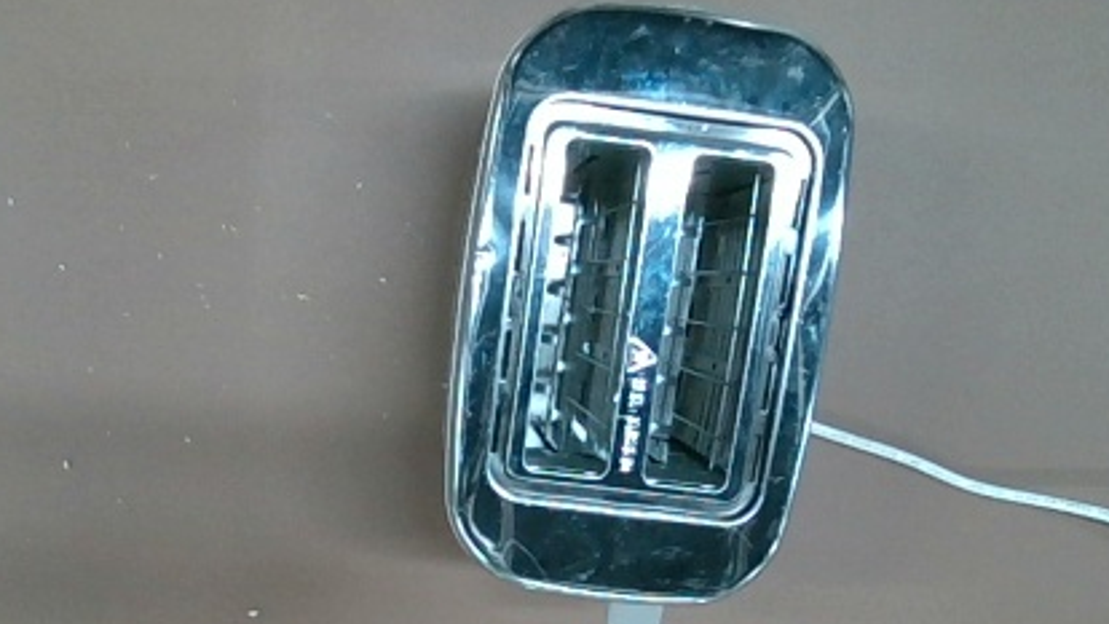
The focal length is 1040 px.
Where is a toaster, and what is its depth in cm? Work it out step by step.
Location: (654, 333)
Edge pixels: (600, 596), (688, 11)
Span in the image = √((688 − 600)² + (596 − 11)²) = 592 px
True span ≈ 24.4 cm
Distance = focal length × true span ÷ span in the image = 1040 × 24.4 ÷ 592 = 42.9 cm
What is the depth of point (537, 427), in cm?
44.8
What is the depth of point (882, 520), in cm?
62.8
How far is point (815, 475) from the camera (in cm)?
62.3
